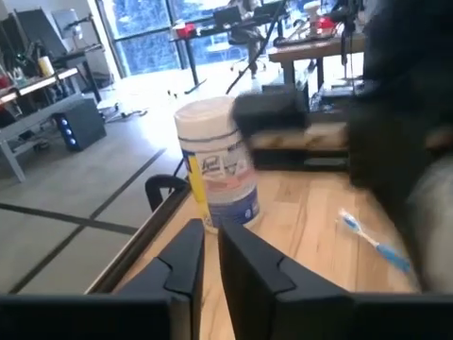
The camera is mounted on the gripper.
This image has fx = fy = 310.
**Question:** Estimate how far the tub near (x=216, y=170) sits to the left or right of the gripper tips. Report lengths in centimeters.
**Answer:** 3 centimeters right

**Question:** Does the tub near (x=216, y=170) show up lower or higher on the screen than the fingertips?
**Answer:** Higher

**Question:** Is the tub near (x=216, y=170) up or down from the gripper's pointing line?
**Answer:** Down

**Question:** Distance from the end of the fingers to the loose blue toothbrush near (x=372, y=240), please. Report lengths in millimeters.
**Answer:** About 411 millimeters

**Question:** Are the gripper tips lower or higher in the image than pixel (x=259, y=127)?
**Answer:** Lower

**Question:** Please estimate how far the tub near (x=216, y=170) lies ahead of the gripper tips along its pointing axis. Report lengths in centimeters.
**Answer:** About 33 centimeters

